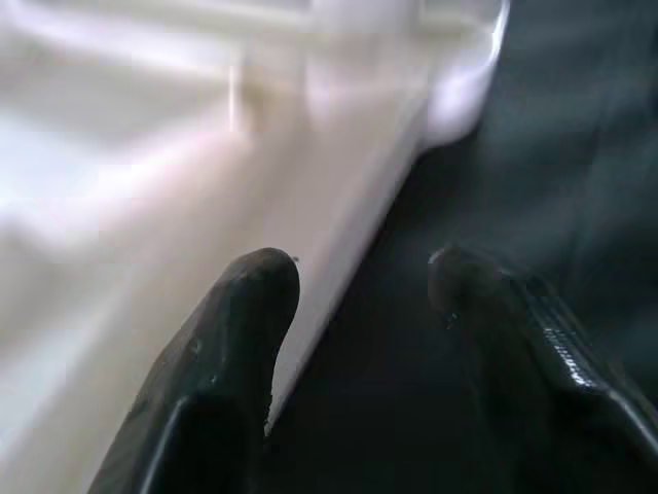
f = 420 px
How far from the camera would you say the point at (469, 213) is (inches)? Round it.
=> 6 inches
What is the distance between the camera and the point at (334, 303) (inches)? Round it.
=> 6 inches
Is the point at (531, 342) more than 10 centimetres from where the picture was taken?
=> nope
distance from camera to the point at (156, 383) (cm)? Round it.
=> 6 centimetres
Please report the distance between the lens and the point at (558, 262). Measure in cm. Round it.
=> 15 centimetres
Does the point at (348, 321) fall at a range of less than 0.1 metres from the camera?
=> nope
